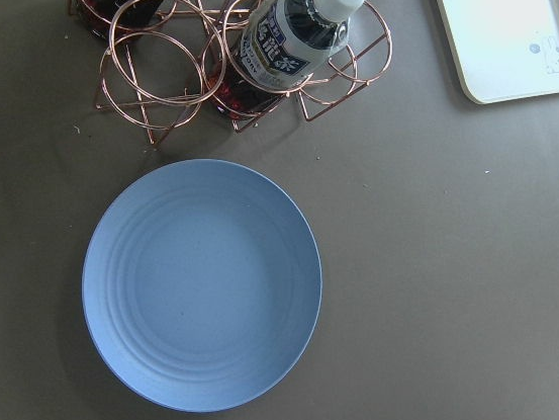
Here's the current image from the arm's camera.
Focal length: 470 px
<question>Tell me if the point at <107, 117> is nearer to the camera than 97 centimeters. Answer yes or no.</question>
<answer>yes</answer>
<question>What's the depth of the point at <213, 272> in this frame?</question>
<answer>45.2 centimeters</answer>
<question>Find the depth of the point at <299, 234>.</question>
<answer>47.7 centimeters</answer>
